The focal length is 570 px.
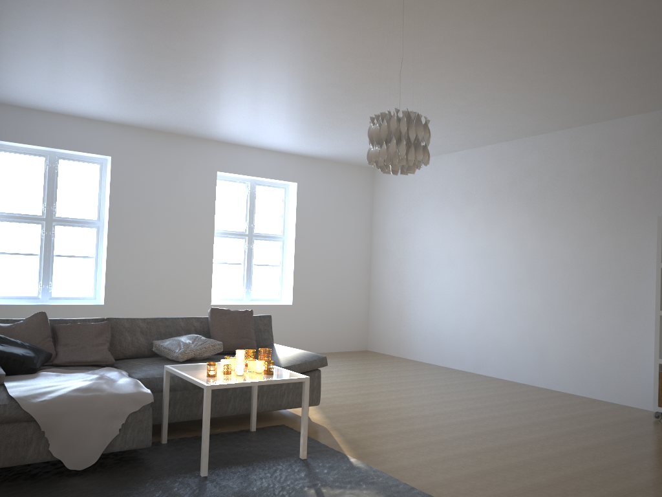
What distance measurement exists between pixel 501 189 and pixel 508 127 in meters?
0.89

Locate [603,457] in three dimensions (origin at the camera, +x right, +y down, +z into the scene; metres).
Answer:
(1.81, 1.32, 3.81)

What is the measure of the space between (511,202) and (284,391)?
12.3 feet

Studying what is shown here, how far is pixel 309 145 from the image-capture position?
292 inches

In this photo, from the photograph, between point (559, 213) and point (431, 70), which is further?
point (559, 213)

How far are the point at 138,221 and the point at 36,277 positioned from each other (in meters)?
1.26

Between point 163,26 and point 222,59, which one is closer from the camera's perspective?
point 163,26

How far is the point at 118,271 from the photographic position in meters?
6.69

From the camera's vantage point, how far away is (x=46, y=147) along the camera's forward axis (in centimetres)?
628

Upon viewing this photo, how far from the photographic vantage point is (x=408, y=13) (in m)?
3.58

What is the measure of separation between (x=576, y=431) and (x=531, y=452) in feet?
2.65

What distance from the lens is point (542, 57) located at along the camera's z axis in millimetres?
4198

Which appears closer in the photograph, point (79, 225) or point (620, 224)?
point (620, 224)

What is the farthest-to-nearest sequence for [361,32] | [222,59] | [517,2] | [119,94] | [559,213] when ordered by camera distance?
[559,213]
[119,94]
[222,59]
[361,32]
[517,2]

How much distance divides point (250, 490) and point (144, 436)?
2.52 feet

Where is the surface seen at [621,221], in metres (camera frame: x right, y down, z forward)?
(2.84, -0.35, 5.59)

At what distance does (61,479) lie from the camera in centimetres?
303

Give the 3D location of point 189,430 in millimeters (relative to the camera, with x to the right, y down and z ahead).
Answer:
(-1000, 1219, 4056)

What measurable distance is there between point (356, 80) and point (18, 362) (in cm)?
331

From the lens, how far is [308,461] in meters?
3.47

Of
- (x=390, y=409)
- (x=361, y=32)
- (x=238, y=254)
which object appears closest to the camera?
(x=361, y=32)

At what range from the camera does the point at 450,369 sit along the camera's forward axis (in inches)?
286

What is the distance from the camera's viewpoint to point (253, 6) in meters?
3.57
